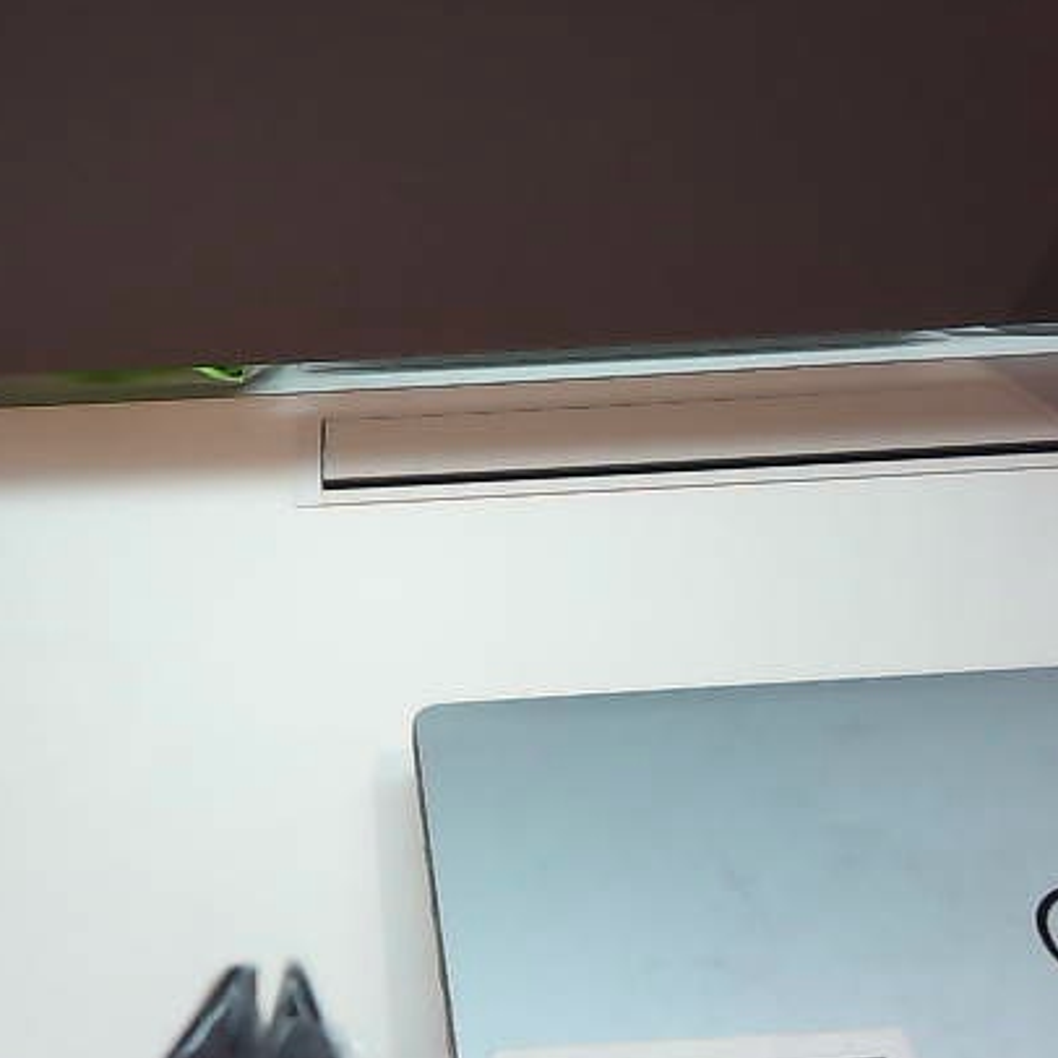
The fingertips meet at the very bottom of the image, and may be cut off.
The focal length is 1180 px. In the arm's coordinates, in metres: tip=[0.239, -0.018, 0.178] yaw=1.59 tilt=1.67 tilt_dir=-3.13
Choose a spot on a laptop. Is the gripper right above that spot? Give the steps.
Laptop: at (829, 874)
Spot straight below the gripper: below the image
Gap right in the image: about 0.114 m
Gap up in the image: about 0.172 m
Image right, in the arm's axes = (cos(yaw), sin(yaw)) = (cos(1.59), sin(1.59)) = (-0.019, 1.000)
Image up, in the arm's axes = (-sin(yaw), cos(yaw)) = (-1.000, -0.019)
Move = gap right * image right + gap up * image up = 0.114 * (-0.019, 1.000) + 0.172 * (-1.000, -0.019) = (-0.174, 0.111) m
New position = tip + move = (0.239, -0.018) + (-0.174, 0.111) = (0.065, 0.093) m
Length of the move = sqrt((-0.174)^2 + 0.111^2) = 0.206 m
Lined up (within 0.02 m)? 0.206 >= 0.02, so no
